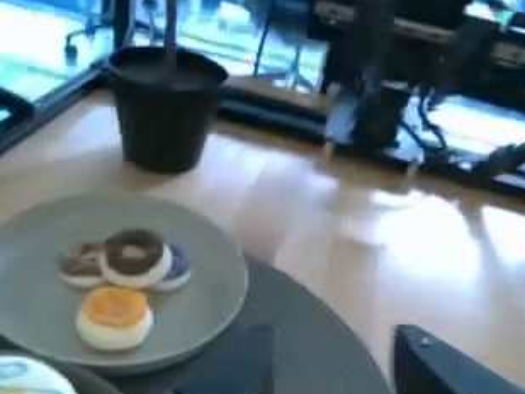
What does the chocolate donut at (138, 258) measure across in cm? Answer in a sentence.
I'd put it at 4.6 cm.
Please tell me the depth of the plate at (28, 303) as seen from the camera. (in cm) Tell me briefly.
Somewhere near 38.2 cm.
